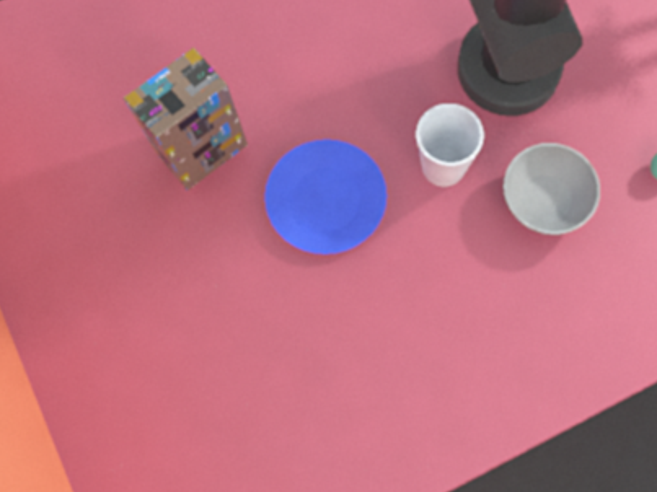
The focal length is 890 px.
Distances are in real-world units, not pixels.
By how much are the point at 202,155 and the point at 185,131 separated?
0.08m

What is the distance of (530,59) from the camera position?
0.99 meters

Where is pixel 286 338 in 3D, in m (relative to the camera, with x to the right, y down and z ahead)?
(-0.049, 0.108, 1.046)

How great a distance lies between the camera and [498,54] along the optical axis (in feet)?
3.24

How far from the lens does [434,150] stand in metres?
1.10

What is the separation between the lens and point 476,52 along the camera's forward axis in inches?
43.47

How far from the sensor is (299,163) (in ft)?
3.60

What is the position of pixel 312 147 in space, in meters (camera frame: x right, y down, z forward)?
(-0.019, -0.122, 1.101)

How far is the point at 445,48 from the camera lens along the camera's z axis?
1147 mm

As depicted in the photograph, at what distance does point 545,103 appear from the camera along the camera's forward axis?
3.645 feet

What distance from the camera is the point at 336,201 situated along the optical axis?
1089mm
